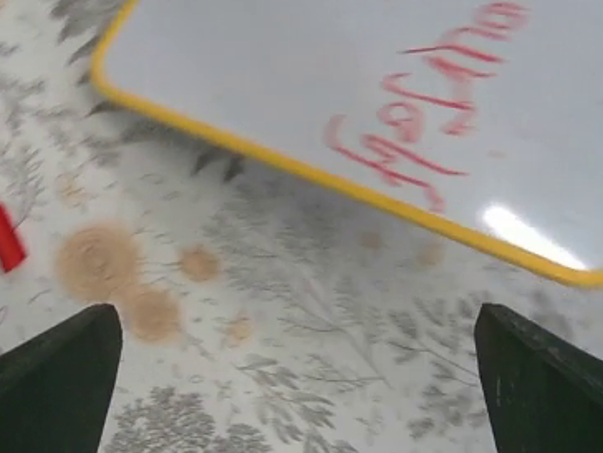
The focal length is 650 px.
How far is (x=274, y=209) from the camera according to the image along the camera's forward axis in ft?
1.285

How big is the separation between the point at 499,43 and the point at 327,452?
251 mm

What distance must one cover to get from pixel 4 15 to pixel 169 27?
98 millimetres

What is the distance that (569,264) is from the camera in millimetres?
244

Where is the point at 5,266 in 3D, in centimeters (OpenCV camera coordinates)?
(-15.6, 2.1, 34.2)

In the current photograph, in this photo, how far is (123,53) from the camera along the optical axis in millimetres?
336

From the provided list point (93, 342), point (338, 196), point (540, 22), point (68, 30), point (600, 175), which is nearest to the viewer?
point (93, 342)

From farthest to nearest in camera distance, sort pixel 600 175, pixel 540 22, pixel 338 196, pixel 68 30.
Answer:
pixel 338 196, pixel 68 30, pixel 540 22, pixel 600 175

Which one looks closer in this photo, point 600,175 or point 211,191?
point 600,175

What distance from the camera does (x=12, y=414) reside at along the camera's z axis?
0.095 meters

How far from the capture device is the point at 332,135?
11.38 inches

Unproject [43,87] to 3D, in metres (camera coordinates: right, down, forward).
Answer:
(-0.142, -0.077, 0.359)

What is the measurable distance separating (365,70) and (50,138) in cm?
17.9

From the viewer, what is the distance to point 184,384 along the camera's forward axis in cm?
36.9

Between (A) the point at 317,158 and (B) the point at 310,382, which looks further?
(B) the point at 310,382

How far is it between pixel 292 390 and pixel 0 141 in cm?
21.6

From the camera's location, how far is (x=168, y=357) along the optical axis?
1.207ft

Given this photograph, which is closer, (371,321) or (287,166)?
(287,166)

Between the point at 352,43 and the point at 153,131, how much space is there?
0.133m

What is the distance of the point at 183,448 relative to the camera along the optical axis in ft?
1.203

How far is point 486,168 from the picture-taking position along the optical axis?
0.872 ft

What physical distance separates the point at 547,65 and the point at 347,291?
183mm

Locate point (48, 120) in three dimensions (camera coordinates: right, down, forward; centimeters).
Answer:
(-13.9, -5.8, 35.8)
